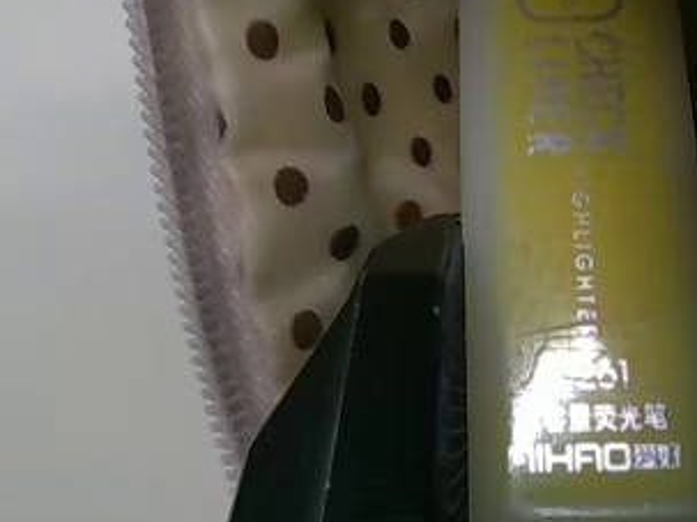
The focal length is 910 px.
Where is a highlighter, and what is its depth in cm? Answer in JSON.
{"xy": [578, 173], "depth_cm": 8.4}
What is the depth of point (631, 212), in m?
0.08
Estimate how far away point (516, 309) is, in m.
0.08
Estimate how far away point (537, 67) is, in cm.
8.7
